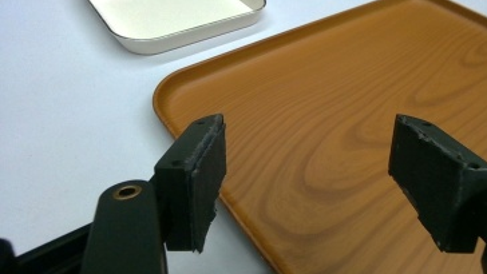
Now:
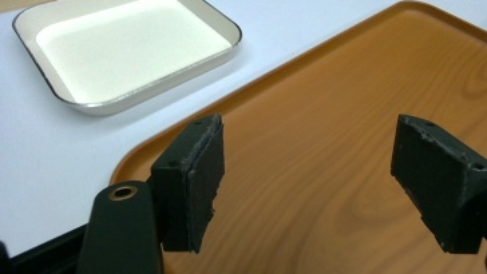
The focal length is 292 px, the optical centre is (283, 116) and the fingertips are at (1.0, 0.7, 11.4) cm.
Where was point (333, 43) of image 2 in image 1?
[343, 17]
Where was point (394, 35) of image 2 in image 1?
[400, 15]
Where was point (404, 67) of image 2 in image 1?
[408, 40]
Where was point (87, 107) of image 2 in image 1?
[134, 42]
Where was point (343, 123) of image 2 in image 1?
[350, 75]
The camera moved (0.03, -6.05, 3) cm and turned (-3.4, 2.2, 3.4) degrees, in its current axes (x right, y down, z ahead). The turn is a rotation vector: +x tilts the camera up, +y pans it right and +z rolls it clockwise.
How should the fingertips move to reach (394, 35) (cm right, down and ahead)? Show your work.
Match in image 1: (400, 15)
Lens distortion: small
With the camera's turn undone = (400, 15) rotated by (3.4, -2.2, -3.4) degrees = (383, -10)
Disparity in y = -10 − 35 = -45 px
Pixels from centre = -10 − 116 = -126 px
Depth = (focal length × move down − pixels from centre × move ahead) ÷ disparity = (292 × (-6.05) − (-126) × 3) ÷ (-45) = (-1766.6 − (-378)) ÷ (-45) = -1388.6 ÷ (-45) = 30.9 cm
Right of the camera = (x − centre x) × depth ÷ focal length = (394 − 283) × 30.9 ÷ 292 = 11.7 cm
Down from the camera = (y − centre y) × depth ÷ focal length = (35 − 116) × 30.9 ÷ 292 = -8.6 cm
Offset = (right, down, depth) − fingertips = (11.7, -8.6, 30.9) − (1.0, 0.7, 11.4) = (10.7, -9.3, 19.5) cm
Would closing now pinch that exact spot? no
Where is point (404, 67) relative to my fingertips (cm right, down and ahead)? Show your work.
Match in image 1: (408, 40)
Lens distortion: small
With the camera's turn undone = (408, 40) rotated by (3.4, -2.2, -3.4) degrees = (392, 15)
Disparity in y = 15 − 67 = -52 px
Pixels from centre = 15 − 116 = -101 px
Depth = (focal length × move down − pixels from centre × move ahead) ÷ disparity = (292 × (-6.05) − (-101) × 3) ÷ (-52) = (-1766.6 − (-303)) ÷ (-52) = -1463.6 ÷ (-52) = 28.1 cm
Right of the camera = (x − centre x) × depth ÷ focal length = (404 − 283) × 28.1 ÷ 292 = 11.6 cm
Down from the camera = (y − centre y) × depth ÷ focal length = (67 − 116) × 28.1 ÷ 292 = -4.7 cm
Offset = (right, down, depth) − fingertips = (11.6, -4.7, 28.1) − (1.0, 0.7, 11.4) = (10.6, -5.4, 16.7) cm
Would closing now pinch that exact spot? no
